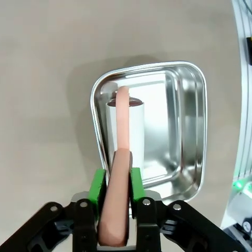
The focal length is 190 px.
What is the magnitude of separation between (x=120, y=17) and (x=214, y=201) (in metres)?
0.367

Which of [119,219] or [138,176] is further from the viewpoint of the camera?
[138,176]

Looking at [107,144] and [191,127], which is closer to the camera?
[107,144]

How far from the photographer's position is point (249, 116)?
0.478 meters

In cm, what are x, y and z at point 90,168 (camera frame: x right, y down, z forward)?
(-4.9, 5.9, 26.0)

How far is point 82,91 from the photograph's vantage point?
0.226 metres

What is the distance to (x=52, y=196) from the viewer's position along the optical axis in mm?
262

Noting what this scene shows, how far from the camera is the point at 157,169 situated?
0.283m

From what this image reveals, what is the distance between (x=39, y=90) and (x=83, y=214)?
6.85 inches

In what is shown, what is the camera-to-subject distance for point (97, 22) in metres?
0.205

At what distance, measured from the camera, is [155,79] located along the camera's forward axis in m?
0.239

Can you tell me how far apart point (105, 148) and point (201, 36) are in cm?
20.2

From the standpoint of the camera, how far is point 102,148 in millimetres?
200

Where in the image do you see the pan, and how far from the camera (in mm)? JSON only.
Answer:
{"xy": [188, 131], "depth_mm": 250}

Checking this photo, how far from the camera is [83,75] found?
0.725 ft

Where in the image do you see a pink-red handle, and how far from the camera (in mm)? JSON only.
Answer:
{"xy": [119, 157], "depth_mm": 161}

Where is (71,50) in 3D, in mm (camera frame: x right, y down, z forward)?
(-64, -90, 209)

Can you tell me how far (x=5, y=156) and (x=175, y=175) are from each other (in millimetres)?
254

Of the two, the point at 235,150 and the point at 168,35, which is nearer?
the point at 168,35
